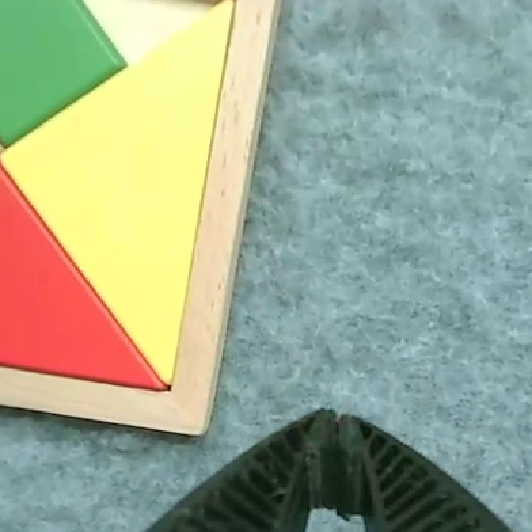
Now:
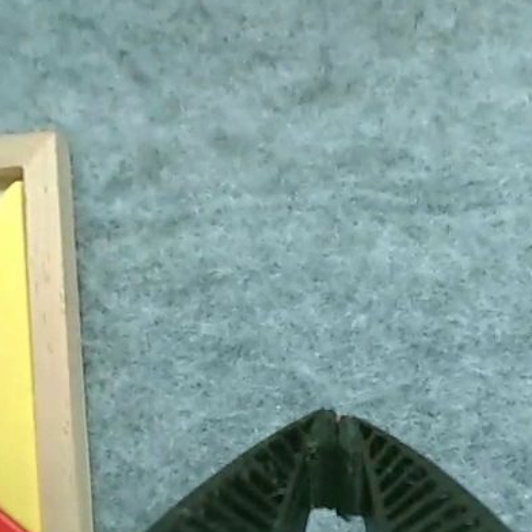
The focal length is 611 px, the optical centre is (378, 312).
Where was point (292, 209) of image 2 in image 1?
[503, 119]
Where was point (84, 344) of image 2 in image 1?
[251, 199]
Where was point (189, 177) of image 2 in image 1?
[405, 50]
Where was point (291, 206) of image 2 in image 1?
[502, 116]
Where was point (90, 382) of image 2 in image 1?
[247, 241]
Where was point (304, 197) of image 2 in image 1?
[519, 110]
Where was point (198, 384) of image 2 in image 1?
[358, 276]
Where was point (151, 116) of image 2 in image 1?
out of view
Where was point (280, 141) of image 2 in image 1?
[512, 40]
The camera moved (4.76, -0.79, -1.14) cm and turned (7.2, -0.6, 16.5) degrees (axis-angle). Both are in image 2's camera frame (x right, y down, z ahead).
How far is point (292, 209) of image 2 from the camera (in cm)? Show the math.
Match in image 1: (503, 119)
Lens distortion: small
With the camera's turn undone = (503, 119) rotated by (-7.2, 0.6, -16.5) degrees = (458, 172)
Disparity in x = 458 − 292 = 166 px
Pixels from centre = 458 − 378 = 80 px
Depth = (focal length × move right − pixels from centre × move ahead) ÷ disparity = (611 × 4.76 − 80 × (-1.14)) ÷ 166 = (2908.36 − (-91.2)) ÷ 166 = 2999.56 ÷ 166 = 18.1 cm
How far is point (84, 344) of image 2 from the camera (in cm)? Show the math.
Match in image 1: (251, 199)
Lens distortion: small
With the camera's turn undone = (251, 199) rotated by (-7.2, 0.6, -16.5) degrees = (243, 315)
Disparity in x = 243 − 84 = 159 px
Pixels from centre = 243 − 378 = -135 px
Depth = (focal length × move right − pixels from centre × move ahead) ÷ disparity = (611 × 4.76 − (-135) × (-1.14)) ÷ 159 = (2908.36 − 153.9) ÷ 159 = 2754.46 ÷ 159 = 17.3 cm
